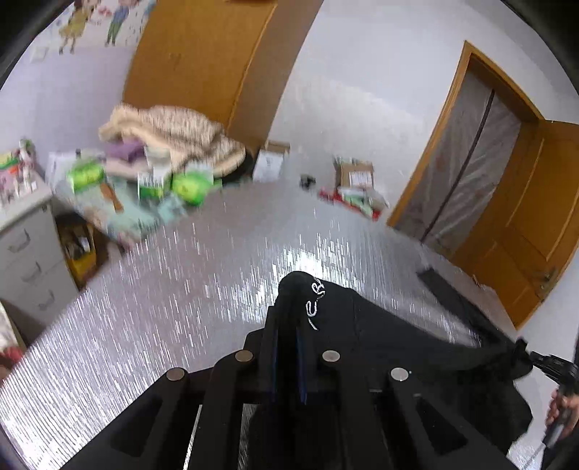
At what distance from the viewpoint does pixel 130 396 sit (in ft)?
0.366

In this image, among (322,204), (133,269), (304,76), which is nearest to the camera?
(133,269)

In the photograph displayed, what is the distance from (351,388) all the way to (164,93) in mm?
1234

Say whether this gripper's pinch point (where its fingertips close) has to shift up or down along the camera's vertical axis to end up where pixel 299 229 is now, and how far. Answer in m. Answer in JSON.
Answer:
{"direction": "up", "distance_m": 0.077}

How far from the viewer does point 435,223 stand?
1506 millimetres

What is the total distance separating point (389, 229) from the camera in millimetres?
561

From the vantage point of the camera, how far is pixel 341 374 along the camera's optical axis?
0.068m

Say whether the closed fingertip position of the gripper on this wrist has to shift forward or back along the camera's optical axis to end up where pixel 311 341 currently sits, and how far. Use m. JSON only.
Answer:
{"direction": "back", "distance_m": 0.041}

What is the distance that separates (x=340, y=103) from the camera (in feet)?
3.568

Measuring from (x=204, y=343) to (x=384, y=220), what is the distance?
4.701 ft

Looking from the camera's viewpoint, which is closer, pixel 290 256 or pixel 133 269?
pixel 133 269

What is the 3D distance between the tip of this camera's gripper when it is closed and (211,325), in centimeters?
10.0

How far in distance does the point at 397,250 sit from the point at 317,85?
117.8cm

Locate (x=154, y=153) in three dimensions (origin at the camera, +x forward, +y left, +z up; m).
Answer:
(0.505, 0.378, 0.285)

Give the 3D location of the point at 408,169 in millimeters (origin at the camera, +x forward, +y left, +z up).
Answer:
(1168, -756, 524)

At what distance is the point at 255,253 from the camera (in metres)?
0.298

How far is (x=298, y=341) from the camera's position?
0.091 meters

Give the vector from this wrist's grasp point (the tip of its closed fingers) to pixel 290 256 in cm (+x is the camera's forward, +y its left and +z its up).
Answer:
(18.5, -0.5, 3.1)

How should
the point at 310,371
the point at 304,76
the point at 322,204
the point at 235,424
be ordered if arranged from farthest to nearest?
the point at 304,76, the point at 322,204, the point at 310,371, the point at 235,424

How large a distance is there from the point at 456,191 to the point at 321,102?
1.228 metres

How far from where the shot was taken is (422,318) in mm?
294

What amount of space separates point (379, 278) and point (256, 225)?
219 millimetres

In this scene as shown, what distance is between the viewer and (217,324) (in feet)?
0.645

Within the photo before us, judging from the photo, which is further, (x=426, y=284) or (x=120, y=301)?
(x=426, y=284)

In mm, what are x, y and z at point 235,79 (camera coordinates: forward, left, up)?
(681, 212, 708)

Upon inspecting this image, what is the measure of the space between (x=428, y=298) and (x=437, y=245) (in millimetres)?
1611

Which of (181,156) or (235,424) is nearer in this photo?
(235,424)
